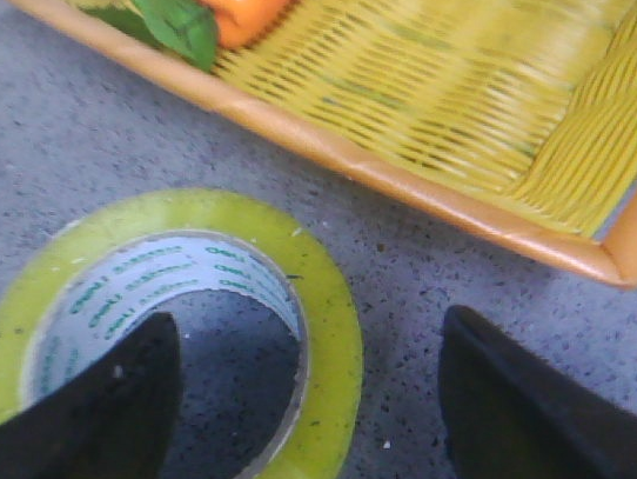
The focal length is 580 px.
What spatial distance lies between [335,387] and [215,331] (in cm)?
7.1

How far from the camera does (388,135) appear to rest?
23.8 centimetres

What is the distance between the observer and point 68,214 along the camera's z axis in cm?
23.3

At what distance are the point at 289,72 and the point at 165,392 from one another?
17.2cm

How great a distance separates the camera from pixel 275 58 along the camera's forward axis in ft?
0.85

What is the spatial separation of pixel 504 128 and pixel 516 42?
0.05 meters

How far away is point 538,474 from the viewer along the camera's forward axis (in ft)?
0.27

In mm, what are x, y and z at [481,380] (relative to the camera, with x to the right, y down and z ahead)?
(27, 24, 99)

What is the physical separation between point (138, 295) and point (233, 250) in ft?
0.15

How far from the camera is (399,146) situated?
23.4cm

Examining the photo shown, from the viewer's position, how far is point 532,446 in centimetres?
8.3

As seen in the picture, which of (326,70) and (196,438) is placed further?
(326,70)

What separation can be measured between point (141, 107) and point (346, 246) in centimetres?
11.4

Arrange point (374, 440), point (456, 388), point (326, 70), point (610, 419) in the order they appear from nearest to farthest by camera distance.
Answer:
point (610, 419), point (456, 388), point (374, 440), point (326, 70)

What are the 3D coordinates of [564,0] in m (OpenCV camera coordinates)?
(0.116, -0.112, 0.273)

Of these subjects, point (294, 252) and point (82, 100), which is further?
point (82, 100)

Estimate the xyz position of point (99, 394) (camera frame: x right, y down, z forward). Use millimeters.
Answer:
(-30, 21, 80)

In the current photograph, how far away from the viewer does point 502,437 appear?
3.62 inches

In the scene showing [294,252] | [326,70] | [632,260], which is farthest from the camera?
[326,70]

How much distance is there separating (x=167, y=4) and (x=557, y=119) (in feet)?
0.54

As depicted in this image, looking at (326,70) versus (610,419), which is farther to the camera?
(326,70)

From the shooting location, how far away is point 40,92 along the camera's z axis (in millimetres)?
261

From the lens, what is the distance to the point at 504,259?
221 millimetres
